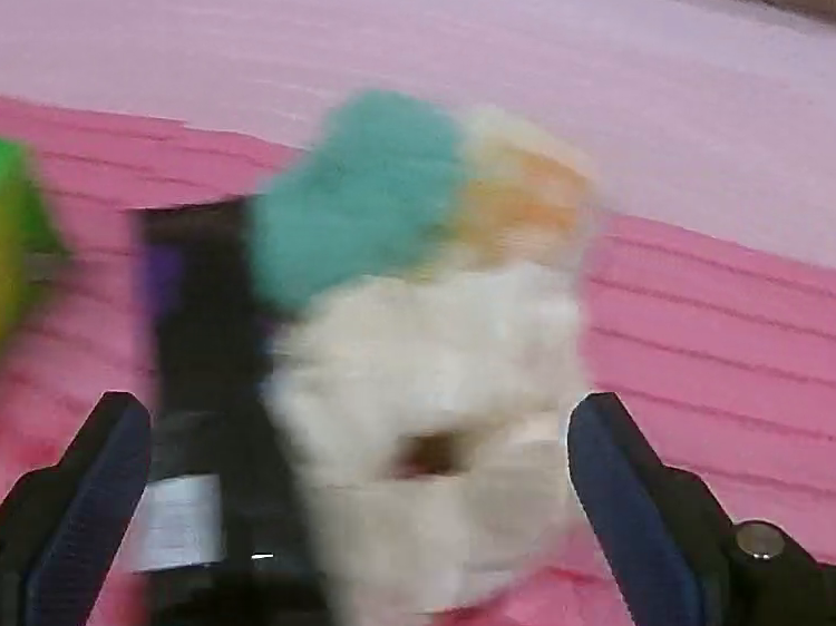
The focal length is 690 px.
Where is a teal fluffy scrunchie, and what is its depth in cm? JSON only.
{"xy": [365, 202], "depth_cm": 18.6}
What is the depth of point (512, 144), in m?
0.24
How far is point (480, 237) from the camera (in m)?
0.20
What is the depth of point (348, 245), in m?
0.19
